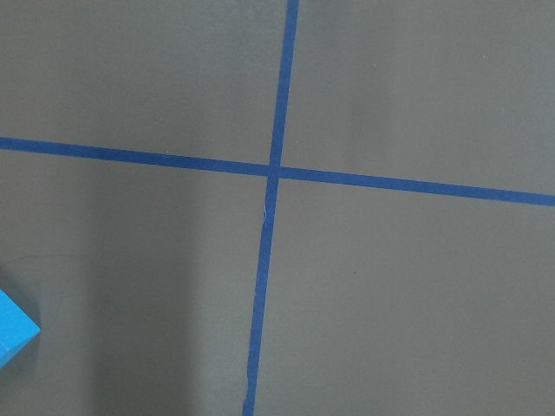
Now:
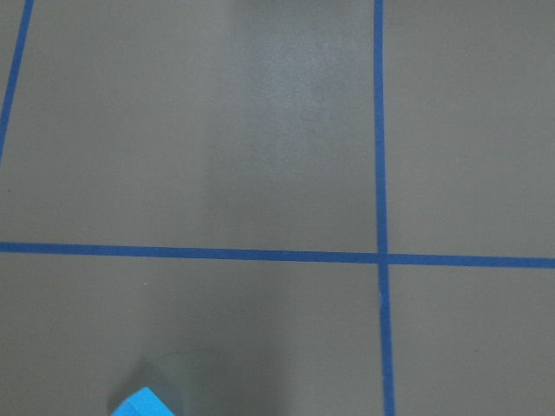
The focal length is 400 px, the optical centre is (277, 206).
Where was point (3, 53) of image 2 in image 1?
out of view
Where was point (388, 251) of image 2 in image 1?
[281, 164]
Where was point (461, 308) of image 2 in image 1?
[349, 230]
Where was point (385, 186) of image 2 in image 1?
[287, 89]
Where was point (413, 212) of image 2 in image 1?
[314, 122]
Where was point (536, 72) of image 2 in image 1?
out of view
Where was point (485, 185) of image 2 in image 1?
[398, 98]
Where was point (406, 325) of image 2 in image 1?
[289, 243]
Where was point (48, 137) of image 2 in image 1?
out of view
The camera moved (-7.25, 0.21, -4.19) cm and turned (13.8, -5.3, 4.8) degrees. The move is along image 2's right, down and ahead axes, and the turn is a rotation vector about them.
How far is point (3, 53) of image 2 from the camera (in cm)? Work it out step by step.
In image 1: out of view, so can't triangulate
Depth by eye: about 44.5 cm
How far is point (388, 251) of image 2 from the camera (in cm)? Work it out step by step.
In image 1: (281, 164)
Lens distortion: small
With the camera's turn undone = (281, 164) rotated by (-13.8, 5.3, -4.8) degrees = (319, 259)
Disparity in x = 319 - 388 = -69 px
Pixels from centre = 319 - 277 = 42 px
Depth = (focal length * move right - pixels from centre * move ahead) / disparity = (400 * (-7.25) - 42 * (-4.19)) / (-69) = (-2900 - (-175.98)) / (-69) = -2724.02 / (-69) = 39.5 cm
